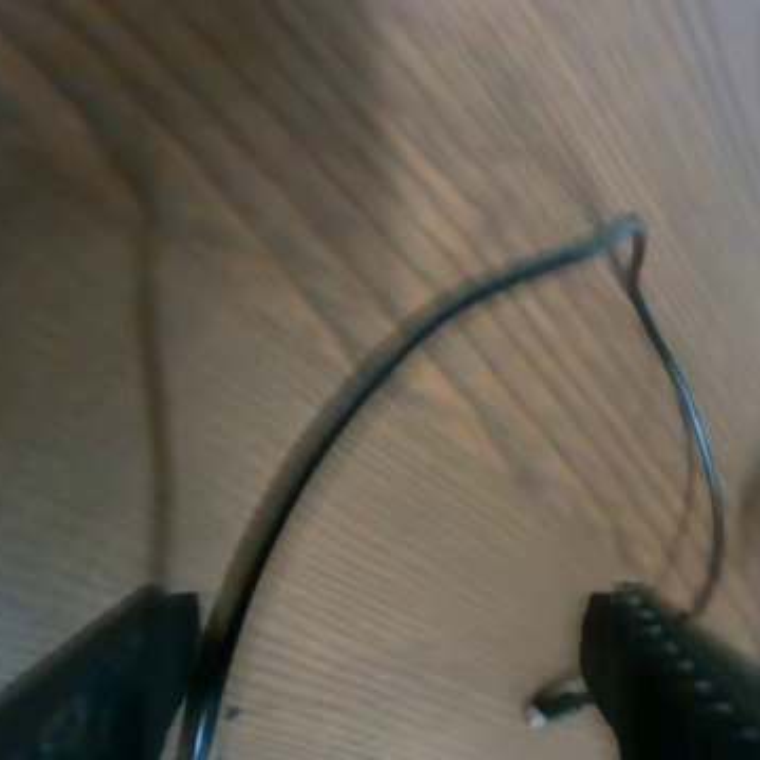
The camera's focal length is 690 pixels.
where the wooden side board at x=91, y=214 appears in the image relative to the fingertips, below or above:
Above.
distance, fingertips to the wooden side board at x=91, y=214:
12.0 cm.
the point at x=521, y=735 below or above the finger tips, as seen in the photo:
Below.
